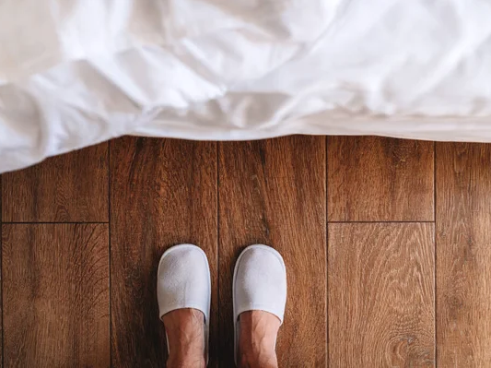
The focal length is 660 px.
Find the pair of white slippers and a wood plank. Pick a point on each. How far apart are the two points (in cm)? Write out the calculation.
Pair of white slippers: at (198, 286), depth ~ 125.7 cm
Wood plank: at (379, 179), depth ~ 126.6 cm
Offset in the image plane ~ 40.3 cm
Depth offset = 126.6 - 125.7 = 0.9 cm
Distance = sqrt(offset in the image plane**2 + depth offset**2) = sqrt(40.3**2 + 0.9**2) = 40.3 cm
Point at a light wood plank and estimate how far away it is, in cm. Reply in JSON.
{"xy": [60, 189], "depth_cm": 125.3}
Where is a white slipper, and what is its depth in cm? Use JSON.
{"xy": [259, 284], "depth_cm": 125.2}
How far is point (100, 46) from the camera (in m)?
0.805
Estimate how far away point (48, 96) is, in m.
0.815
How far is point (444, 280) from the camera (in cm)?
127.5
